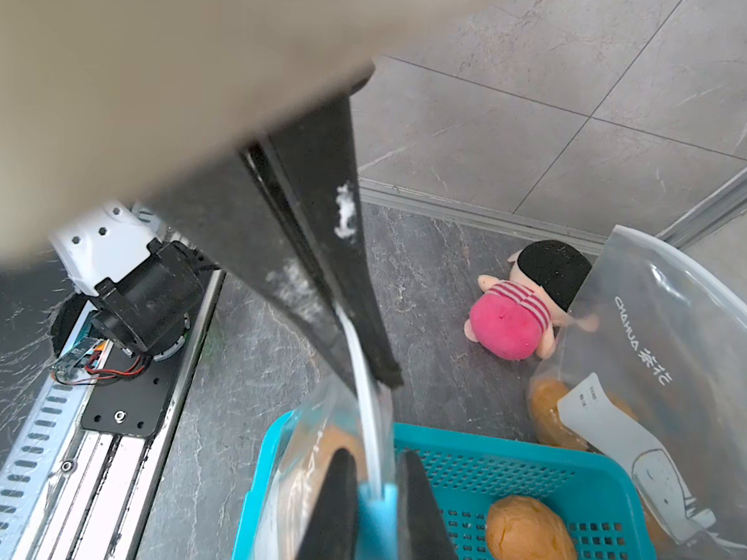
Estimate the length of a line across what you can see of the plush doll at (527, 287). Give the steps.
True size ≈ 16.2 cm
Edge pixels: (496, 355), (550, 240)
Apparent size = √((550 - 496)² + (355 - 240)²) = 127 px
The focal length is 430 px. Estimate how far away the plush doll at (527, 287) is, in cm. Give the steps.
Depth = focal length · true size / apparent size = 430 · 16.2 / 127 = 54.9 cm
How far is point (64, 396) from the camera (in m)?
0.423
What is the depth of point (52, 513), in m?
0.376
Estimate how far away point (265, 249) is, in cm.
8.7
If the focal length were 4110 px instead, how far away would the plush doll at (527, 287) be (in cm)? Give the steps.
Depth = focal length · true size / apparent size = 4110 · 16.2 / 127 = 524.3 cm
